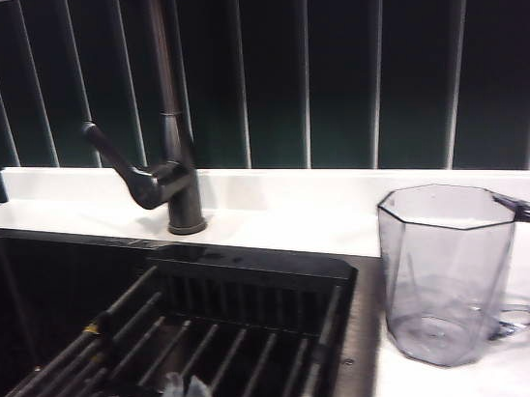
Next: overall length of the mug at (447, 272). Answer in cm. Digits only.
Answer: 11.9
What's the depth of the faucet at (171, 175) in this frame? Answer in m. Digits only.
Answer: 0.482
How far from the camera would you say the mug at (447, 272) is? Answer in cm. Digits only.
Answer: 25.1
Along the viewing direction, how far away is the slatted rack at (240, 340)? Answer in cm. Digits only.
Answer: 43.7
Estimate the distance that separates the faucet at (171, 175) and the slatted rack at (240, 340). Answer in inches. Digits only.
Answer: 7.5
